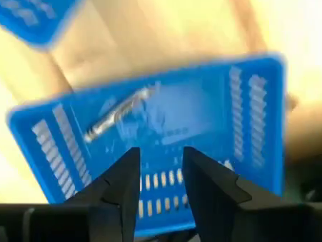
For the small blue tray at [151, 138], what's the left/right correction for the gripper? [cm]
left by 0.4 cm

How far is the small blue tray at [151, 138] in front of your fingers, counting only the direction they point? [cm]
about 8.2 cm

